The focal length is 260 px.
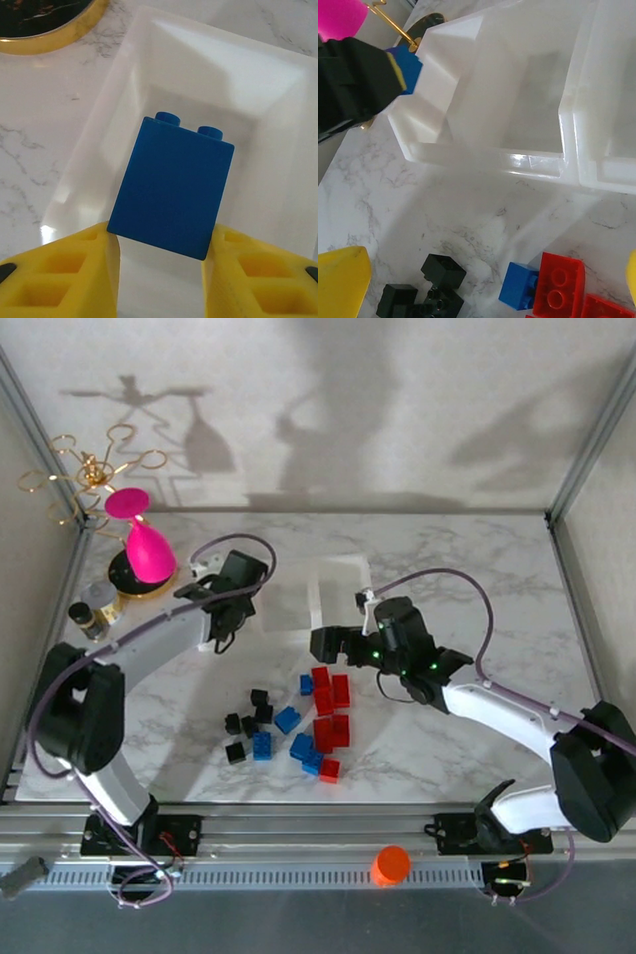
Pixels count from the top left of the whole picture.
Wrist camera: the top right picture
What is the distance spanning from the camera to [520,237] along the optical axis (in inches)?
9.91

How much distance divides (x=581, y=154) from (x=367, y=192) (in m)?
0.373

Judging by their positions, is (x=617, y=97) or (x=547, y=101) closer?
(x=617, y=97)

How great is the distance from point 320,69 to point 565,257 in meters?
0.219

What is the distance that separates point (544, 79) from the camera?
1.010 ft

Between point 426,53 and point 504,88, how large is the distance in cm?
13.2

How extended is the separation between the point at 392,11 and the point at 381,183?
0.488 metres

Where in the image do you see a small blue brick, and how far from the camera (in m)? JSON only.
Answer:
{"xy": [517, 286], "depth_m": 0.203}

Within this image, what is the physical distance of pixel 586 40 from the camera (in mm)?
193

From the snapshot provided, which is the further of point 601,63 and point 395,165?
point 395,165

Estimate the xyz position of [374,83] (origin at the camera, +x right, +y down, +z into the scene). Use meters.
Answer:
(-0.080, -0.059, 0.210)

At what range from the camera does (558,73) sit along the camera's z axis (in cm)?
29.8

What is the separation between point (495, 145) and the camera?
0.296 m

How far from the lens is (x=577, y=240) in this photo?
218 millimetres

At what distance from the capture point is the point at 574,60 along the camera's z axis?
19.4cm

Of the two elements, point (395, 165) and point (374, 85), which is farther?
point (395, 165)

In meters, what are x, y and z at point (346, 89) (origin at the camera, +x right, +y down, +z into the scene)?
(-0.091, -0.049, 0.190)

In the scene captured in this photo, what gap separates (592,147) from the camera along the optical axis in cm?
18.6
